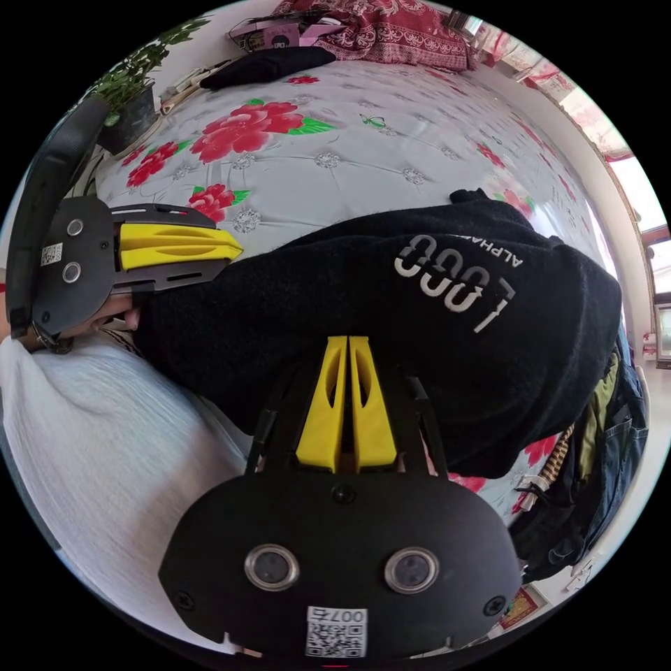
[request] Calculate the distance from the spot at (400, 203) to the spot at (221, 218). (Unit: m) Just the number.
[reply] 0.220
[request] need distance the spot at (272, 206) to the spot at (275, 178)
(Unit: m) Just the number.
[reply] 0.049
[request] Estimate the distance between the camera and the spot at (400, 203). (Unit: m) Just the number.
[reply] 0.200
